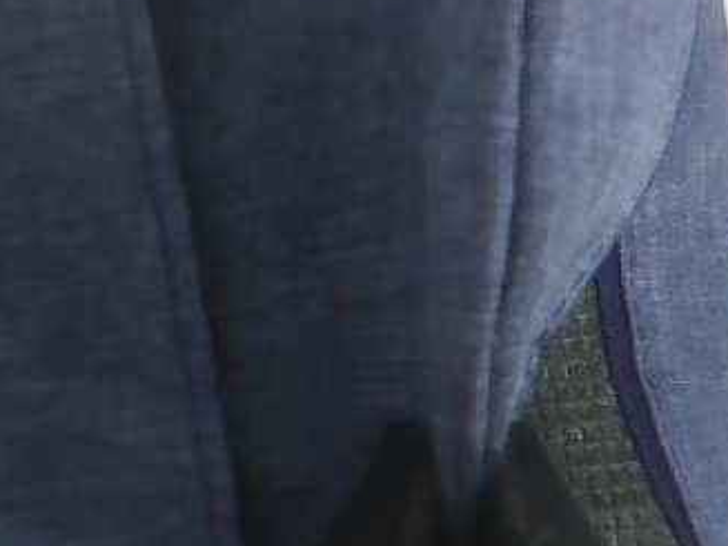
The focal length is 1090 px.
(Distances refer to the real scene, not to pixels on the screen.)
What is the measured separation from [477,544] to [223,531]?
2.6 cm

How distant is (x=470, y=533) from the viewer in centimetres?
10.3

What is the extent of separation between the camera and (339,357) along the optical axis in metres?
0.112

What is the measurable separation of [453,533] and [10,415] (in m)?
0.046

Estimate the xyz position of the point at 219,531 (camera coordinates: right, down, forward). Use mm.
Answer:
(-14, 26, 112)

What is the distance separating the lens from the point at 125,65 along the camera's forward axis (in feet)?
0.360

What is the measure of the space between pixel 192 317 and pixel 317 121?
0.023 m

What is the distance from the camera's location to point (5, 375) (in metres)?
0.113

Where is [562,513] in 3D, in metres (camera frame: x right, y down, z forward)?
(0.017, 0.021, 0.096)

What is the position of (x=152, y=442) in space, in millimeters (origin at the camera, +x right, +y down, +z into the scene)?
(-21, 17, 113)

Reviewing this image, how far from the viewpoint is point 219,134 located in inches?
4.44

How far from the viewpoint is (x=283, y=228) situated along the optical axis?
0.113m

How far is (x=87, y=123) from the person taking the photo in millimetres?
110

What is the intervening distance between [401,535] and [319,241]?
1.30 inches

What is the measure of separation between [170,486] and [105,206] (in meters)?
0.029

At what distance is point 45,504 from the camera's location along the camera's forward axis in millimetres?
113

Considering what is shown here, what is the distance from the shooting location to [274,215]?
113mm
